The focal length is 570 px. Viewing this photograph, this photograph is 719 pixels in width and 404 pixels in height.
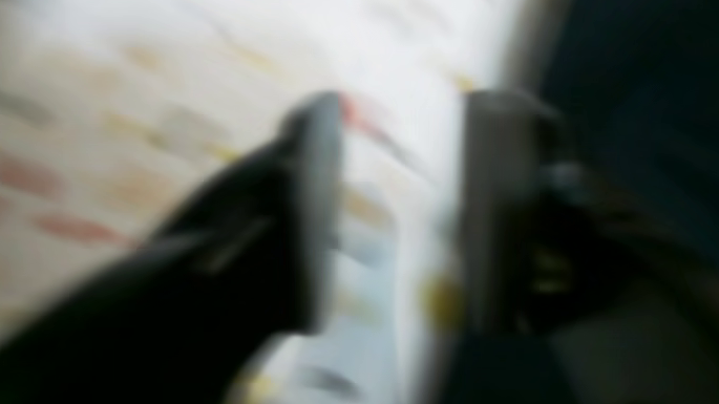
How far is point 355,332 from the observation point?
16.5 cm

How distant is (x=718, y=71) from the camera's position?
16.7cm

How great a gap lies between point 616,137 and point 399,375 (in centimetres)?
9.5

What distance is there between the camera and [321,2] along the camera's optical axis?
181 millimetres

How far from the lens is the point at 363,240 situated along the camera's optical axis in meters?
0.169

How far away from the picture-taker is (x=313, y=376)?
164 mm

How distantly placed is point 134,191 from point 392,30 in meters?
0.091

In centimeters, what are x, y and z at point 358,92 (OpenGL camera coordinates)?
(0.0, 3.4, -17.6)

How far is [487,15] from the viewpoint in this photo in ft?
0.577

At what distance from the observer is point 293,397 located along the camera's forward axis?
163 millimetres

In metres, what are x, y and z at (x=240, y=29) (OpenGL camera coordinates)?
(-0.037, 0.055, -0.181)

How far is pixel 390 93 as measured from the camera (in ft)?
0.574

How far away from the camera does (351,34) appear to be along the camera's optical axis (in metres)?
0.179

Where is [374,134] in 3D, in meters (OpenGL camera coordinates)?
(0.005, 0.021, -0.173)

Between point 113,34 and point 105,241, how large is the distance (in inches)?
2.48

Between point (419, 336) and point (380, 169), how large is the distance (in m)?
0.050

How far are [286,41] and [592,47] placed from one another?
9.7cm

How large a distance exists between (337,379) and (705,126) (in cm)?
13.3
